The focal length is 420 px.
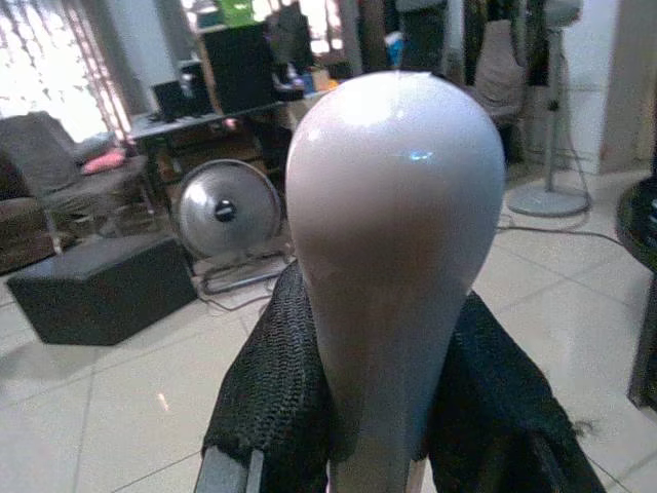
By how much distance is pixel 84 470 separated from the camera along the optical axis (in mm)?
992

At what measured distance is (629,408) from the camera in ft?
2.97

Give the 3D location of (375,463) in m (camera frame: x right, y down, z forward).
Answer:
(0.007, 0.036, 0.070)

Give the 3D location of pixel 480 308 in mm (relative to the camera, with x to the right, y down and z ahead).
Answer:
(25, 10, 68)

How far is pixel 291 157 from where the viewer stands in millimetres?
63

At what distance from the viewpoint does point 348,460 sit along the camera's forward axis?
0.234 ft

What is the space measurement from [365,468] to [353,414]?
1.6 cm

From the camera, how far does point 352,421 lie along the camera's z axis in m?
0.06

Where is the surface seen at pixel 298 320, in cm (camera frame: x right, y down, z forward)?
(-0.5, 1.1, 6.4)

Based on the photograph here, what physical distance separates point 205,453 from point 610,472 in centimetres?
103.1

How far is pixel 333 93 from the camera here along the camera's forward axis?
0.211 feet

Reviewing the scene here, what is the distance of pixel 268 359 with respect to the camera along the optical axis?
6.0 centimetres

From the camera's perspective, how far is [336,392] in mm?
61

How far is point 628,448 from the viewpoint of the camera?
33.12 inches

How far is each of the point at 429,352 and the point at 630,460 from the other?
104.8cm
